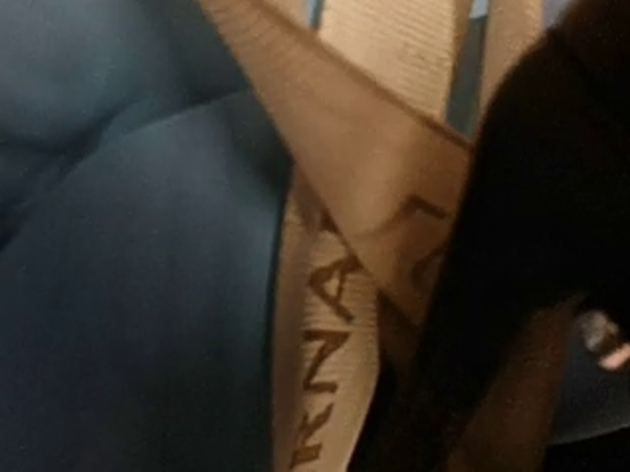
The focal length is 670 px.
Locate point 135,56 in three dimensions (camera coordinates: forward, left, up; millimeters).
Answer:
(66, 18, 19)

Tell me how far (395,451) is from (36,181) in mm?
57

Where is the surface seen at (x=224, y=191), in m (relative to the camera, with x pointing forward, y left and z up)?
(0.076, 0.010, 0.005)

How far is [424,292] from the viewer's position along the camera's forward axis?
0.275 ft

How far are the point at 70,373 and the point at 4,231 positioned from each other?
0.02 meters

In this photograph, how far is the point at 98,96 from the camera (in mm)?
64

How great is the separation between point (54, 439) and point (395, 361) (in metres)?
0.05

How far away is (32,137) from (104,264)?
1.5cm

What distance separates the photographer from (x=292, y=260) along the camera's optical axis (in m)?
0.08

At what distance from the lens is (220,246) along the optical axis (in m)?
0.08

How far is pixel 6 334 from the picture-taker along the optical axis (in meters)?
0.06

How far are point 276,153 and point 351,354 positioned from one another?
0.094 ft

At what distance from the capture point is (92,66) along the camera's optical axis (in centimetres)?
6.3

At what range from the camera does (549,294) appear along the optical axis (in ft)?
0.16

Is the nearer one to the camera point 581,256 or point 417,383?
point 581,256

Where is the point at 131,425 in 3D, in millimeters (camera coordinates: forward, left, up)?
(71, 20, -21)

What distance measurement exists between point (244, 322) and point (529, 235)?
4.2 cm

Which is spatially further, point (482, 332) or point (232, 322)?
point (232, 322)

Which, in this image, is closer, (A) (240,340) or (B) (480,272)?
(B) (480,272)

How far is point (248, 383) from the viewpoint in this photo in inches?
3.25

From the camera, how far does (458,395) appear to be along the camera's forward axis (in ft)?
0.23
